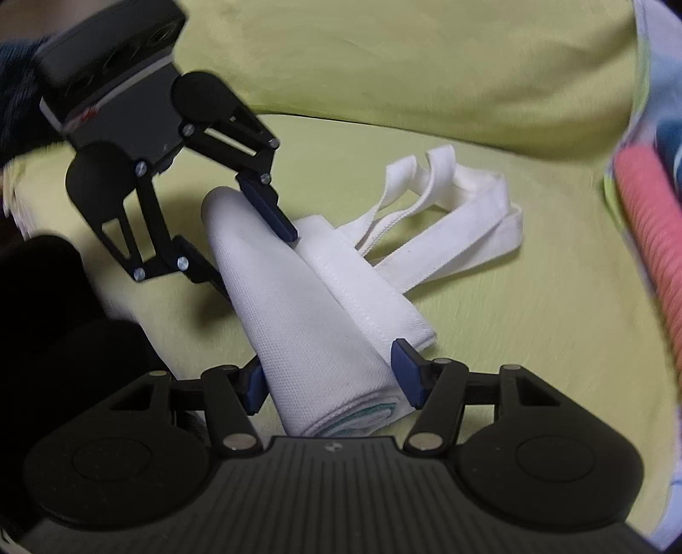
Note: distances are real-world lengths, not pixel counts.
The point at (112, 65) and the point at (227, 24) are 73.7 centimetres apart.
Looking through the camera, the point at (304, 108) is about 65.3 centimetres away.
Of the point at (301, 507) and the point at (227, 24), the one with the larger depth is the point at (227, 24).
